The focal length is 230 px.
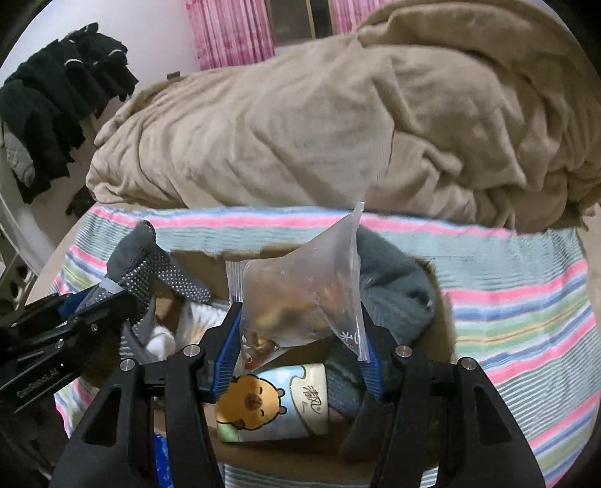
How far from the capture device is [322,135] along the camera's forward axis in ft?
0.719

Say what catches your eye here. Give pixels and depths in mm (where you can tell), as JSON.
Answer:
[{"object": "dark grey garment", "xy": [390, 277], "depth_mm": 128}, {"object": "clear plastic snack bag", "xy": [304, 285]}, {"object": "capybara tissue pack", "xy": [271, 402], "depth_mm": 106}, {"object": "sock", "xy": [147, 262], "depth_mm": 145}]

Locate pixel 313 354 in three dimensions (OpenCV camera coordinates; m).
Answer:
(0.009, 0.063, 0.124)

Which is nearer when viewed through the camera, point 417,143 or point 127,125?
point 417,143

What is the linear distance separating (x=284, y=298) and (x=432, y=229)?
0.619 ft

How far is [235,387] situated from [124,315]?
0.089m

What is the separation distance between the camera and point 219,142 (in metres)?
0.284

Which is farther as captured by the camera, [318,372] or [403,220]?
[403,220]

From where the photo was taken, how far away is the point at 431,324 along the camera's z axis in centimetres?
11.3

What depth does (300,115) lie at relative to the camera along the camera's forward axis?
0.733 ft

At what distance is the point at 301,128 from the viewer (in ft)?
0.744

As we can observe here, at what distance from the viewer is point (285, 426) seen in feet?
0.325

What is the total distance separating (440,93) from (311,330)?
0.833ft

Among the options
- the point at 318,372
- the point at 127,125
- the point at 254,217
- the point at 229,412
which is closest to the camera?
the point at 229,412

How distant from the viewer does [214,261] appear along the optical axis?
165mm

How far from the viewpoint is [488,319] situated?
0.157m

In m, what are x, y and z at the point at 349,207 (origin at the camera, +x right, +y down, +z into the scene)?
(0.055, -0.041, 0.237)

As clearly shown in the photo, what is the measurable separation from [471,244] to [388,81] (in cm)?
19.1
